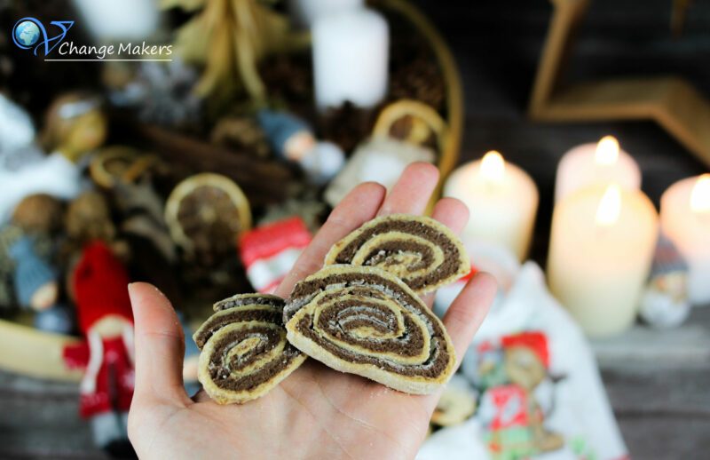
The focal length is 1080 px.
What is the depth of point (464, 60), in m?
0.835
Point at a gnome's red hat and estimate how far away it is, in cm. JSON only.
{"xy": [100, 286], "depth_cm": 60.0}
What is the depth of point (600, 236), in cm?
59.7
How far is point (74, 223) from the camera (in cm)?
63.5
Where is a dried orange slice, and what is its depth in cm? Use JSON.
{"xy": [207, 213], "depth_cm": 64.3}
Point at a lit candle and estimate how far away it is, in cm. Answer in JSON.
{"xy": [601, 256], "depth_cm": 60.1}
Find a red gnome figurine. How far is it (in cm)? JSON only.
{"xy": [103, 345], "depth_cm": 59.0}
